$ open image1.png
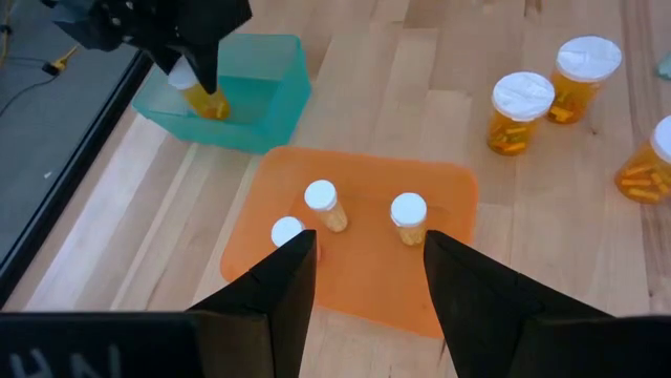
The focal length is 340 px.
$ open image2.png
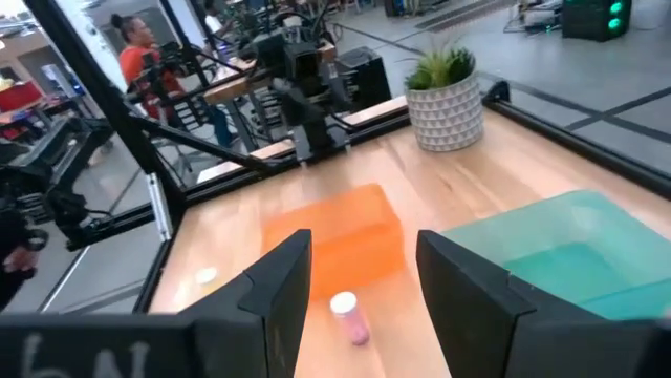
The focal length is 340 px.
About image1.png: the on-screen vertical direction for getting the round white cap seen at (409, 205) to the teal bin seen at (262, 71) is up
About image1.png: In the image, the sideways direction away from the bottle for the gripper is left.
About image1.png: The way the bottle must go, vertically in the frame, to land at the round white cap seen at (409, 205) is down.
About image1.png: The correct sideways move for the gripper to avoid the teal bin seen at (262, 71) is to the right.
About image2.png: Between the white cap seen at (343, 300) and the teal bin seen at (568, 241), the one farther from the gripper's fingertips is the teal bin.
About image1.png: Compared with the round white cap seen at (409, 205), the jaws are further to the left in the image.
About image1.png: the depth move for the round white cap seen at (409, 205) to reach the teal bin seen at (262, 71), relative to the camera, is farther
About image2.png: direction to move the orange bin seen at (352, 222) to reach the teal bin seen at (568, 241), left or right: right
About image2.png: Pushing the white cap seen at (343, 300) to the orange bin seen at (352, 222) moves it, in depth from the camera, farther
